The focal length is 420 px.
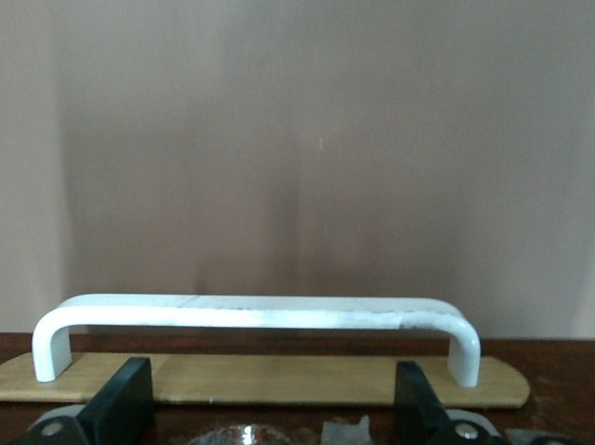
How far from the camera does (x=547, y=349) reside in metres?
0.233

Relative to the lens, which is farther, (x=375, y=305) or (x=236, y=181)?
(x=236, y=181)

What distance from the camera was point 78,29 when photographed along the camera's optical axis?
26.4 centimetres

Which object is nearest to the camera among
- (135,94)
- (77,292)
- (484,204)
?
(135,94)

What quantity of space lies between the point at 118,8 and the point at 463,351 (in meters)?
0.277

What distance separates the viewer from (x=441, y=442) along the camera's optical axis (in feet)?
0.326

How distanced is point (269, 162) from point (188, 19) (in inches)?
4.06

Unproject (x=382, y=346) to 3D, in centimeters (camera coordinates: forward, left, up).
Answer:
(22.6, -4.7, -6.8)

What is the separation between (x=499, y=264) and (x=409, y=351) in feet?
0.442

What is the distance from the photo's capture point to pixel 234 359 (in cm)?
20.6

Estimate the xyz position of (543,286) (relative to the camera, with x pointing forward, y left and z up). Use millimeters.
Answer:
(316, -189, -50)

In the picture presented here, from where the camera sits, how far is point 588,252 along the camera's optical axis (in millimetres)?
307

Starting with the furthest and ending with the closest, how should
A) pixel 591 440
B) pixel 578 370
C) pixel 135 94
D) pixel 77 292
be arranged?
pixel 77 292
pixel 135 94
pixel 578 370
pixel 591 440

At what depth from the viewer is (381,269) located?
0.314m

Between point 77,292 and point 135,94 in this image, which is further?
point 77,292

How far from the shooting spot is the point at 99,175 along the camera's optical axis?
0.293 meters

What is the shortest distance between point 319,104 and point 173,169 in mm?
111

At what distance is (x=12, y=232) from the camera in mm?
302

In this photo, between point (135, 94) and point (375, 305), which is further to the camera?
point (135, 94)

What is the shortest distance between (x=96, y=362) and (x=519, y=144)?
0.953 ft

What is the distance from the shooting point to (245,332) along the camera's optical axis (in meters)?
0.232

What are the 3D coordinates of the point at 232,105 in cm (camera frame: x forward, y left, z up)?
(27.9, 4.3, 7.8)
